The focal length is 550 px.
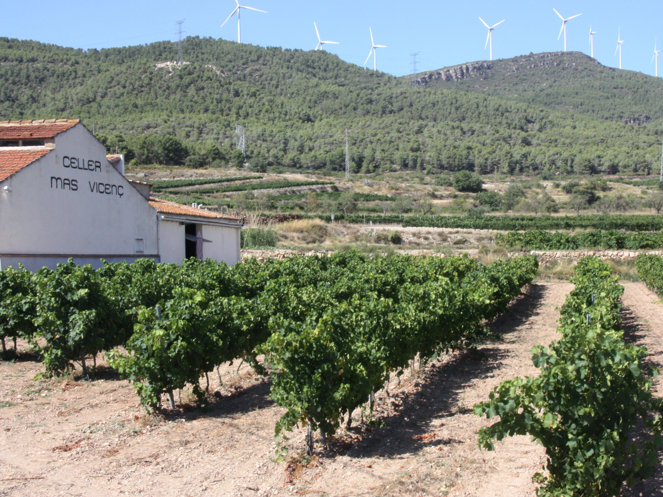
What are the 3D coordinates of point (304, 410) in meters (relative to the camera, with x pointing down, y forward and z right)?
(1.72, 5.87, -0.29)

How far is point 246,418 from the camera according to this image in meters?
7.55

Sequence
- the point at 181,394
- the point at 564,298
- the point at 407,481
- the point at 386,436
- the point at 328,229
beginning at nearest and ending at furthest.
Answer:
the point at 407,481 → the point at 386,436 → the point at 181,394 → the point at 564,298 → the point at 328,229

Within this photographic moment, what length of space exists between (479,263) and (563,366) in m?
22.7

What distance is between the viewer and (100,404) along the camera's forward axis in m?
8.27

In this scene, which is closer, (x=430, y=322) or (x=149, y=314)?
(x=149, y=314)

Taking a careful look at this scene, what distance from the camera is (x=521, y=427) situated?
4.39 m

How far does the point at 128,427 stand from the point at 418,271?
11.3m

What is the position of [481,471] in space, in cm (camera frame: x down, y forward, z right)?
(223, 550, 149)

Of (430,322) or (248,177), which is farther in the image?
(248,177)

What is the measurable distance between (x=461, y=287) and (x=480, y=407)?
9290 millimetres

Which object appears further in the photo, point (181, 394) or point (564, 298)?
point (564, 298)

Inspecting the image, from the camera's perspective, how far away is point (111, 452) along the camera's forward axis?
6.34 meters

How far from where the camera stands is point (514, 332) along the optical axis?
14.4 m

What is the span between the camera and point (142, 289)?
1208cm

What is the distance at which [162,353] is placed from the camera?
7.29m

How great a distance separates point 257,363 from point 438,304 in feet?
11.5

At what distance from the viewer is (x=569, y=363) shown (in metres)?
4.40

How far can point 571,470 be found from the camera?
4.32 metres

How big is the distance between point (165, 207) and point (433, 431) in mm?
18861

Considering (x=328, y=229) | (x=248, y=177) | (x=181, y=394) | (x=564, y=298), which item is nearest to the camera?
(x=181, y=394)

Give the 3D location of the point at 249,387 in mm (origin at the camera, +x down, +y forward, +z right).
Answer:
(2328, 9236, -1368)

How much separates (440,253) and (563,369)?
31018mm
